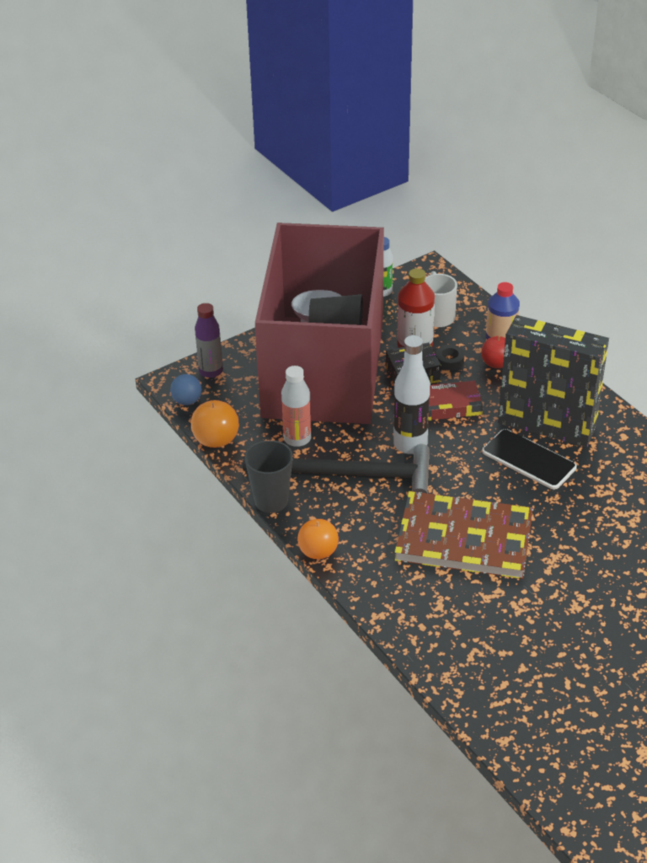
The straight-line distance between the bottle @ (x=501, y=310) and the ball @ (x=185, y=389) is 61cm.
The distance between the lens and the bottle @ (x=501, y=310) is 269cm.
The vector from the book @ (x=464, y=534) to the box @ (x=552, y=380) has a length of 32cm.
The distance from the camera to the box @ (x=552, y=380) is 247cm.
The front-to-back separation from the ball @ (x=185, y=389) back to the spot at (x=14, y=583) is 58cm.
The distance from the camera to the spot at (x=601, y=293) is 391cm.
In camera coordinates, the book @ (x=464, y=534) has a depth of 236cm.
